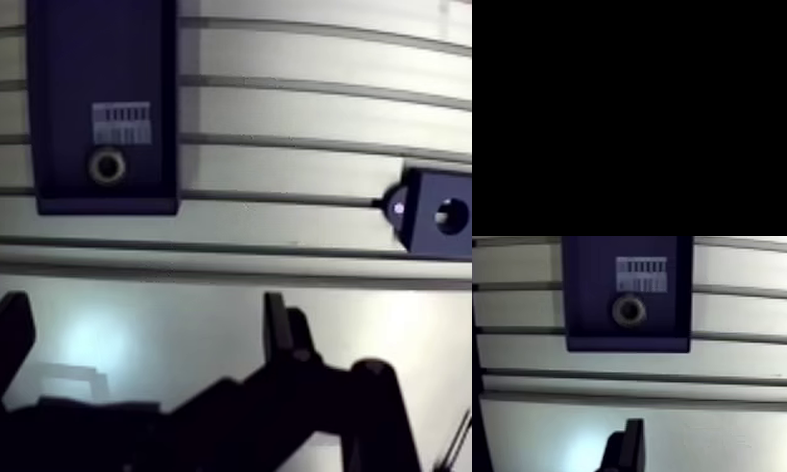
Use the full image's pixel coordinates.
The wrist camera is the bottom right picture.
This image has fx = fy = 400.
The 3D distance between the bench at (775, 276) and the label at (643, 273) comes to 5 inches.
